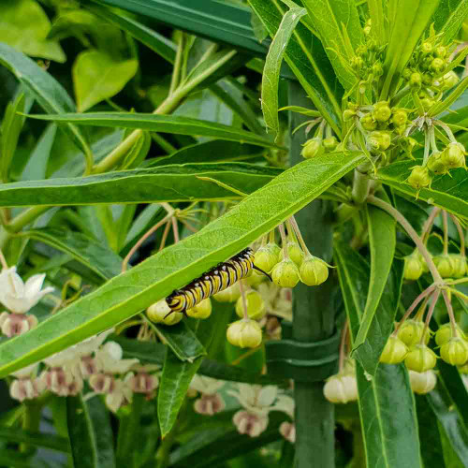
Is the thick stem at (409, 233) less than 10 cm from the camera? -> No.
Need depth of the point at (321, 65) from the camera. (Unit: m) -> 0.251 m.
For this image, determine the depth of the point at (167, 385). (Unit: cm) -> 26.7 cm.
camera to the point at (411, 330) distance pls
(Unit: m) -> 0.264 m.
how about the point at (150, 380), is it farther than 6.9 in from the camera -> Yes.
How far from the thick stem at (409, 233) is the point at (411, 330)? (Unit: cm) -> 2.8 cm.
